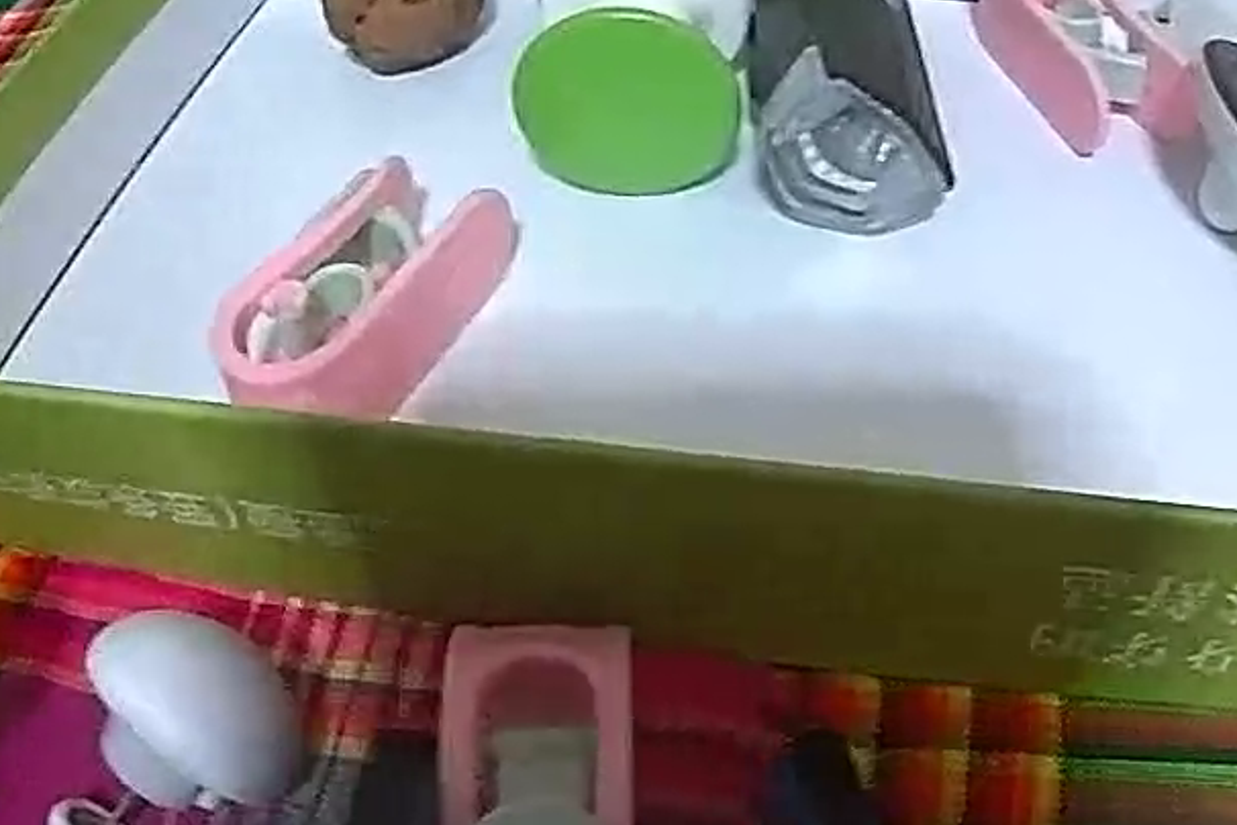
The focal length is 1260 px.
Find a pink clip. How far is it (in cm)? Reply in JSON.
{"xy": [352, 315], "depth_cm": 16.4}
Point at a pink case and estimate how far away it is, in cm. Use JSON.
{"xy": [509, 674], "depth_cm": 12.9}
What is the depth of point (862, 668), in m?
0.134
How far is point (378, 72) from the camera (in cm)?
22.2
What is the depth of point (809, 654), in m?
0.134
